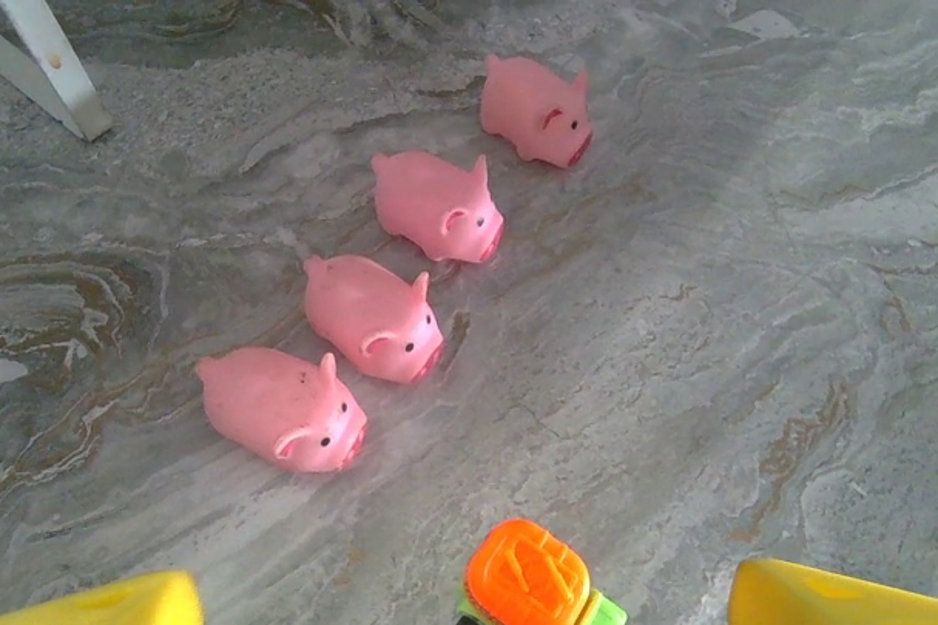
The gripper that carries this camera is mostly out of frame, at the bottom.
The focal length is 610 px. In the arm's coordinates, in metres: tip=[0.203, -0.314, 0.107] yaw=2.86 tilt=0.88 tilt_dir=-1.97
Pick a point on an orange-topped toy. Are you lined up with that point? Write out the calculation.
Orange-topped toy: at (537, 605)
Spot straight below the gripper: (418, 620)
Gap right in the image ≈ 0.026 m
Gap up in the image ≈ 0.002 m
Image right, in the arm's axes = (cos(yaw), sin(yaw)) = (cos(2.86), sin(2.86)) = (-0.961, 0.278)
Image up, in the arm's axes = (-sin(yaw), cos(yaw)) = (-0.278, -0.961)
Move = gap right × image right + gap up × image up = 0.026 × (-0.961, 0.278) + 0.002 × (-0.278, -0.961) = (-0.026, 0.005) m
Goal = tip + move = (0.203, -0.314) + (-0.026, 0.005) = (0.177, -0.309) m
Distance to move = √((-0.026)² + 0.005²) = 0.026 m
Lined up (within 0.02 m)? 0.026 ≥ 0.02, so no
